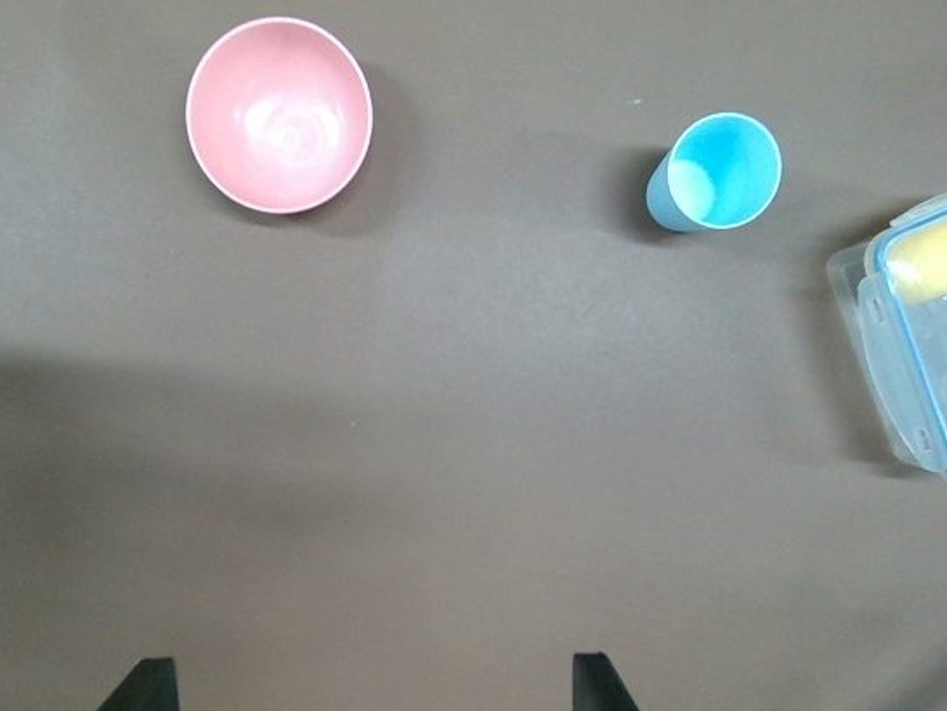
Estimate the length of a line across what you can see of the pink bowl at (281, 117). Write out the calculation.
Physical size ≈ 13.4 cm
Edges: (186, 116), (372, 116)
Apparent size = 372 − 186 = 186 px
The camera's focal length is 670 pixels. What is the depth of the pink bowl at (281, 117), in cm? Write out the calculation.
Distance from the camera = focal length × physical size ÷ apparent size = 670 × 13.4 ÷ 186 = 48.3 cm
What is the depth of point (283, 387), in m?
0.56
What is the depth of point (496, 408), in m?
0.56
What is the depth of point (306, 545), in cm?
57.4
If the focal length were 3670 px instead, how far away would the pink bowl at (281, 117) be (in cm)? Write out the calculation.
Distance from the camera = focal length × physical size ÷ apparent size = 3670 × 13.4 ÷ 186 = 264.4 cm
